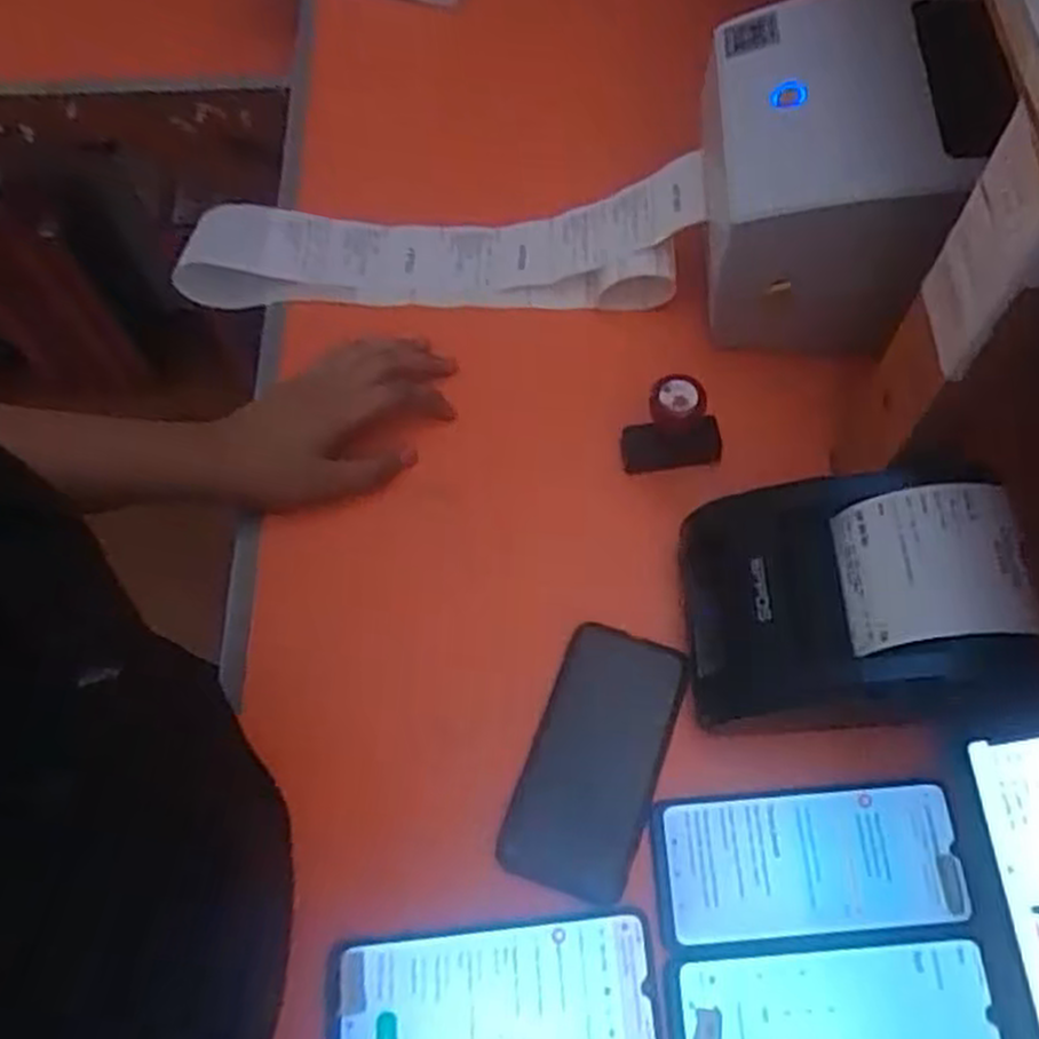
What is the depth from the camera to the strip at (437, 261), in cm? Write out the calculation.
Opposite edges: (171, 278), (706, 214)
Real span across the view ≈ 38.4 cm
Span in the image = √((706 - 171)² + (278 - 214)²) = 539 px
Focal length ≈ 910 px
Depth = focal length · real span / span in the image = 910 · 38.4 / 539 = 64.8 cm
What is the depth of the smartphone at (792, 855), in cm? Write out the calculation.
Opposite edges: (656, 886), (959, 857)
Real span across the view ≈ 16.4 cm
Span in the image = √((959 - 656)² + (886 - 857)²) = 304 px
Depth = focal length · real span / span in the image = 910 · 16.4 / 304 = 49.1 cm
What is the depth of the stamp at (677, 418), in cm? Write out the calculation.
Opposite edges: (620, 439), (722, 440)
Real span across the view ≈ 6.5 cm
Span in the image = √((722 - 620)² + (440 - 439)²) = 102 px
Depth = focal length · real span / span in the image = 910 · 6.5 / 102 = 58.0 cm
